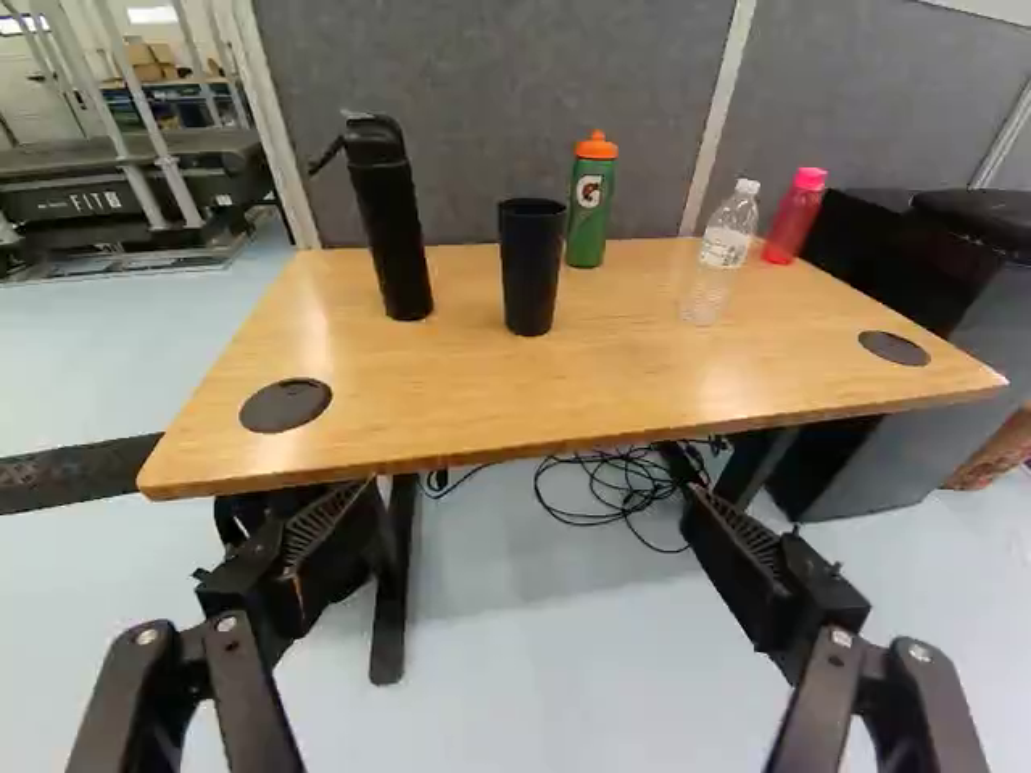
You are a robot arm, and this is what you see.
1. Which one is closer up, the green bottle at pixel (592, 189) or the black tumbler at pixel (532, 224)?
The black tumbler
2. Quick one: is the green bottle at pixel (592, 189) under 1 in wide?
Nope
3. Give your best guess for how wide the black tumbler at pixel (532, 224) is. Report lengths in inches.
Around 2.9 in
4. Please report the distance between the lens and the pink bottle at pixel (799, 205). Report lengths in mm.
Around 725 mm
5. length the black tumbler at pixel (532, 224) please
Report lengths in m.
Around 0.180 m
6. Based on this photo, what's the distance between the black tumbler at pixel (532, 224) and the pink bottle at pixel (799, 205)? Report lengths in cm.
Around 60.9 cm
